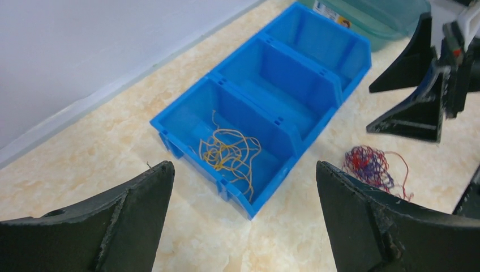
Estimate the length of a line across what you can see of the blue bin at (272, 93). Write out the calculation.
Physical size ≈ 24.1 cm
Edge pixels: (224, 60), (316, 136)
Size in the image = √((316 - 224)² + (136 - 60)²) = 119 px
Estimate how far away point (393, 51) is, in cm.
68.5
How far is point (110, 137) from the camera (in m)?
0.533
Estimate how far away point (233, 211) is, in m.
0.470
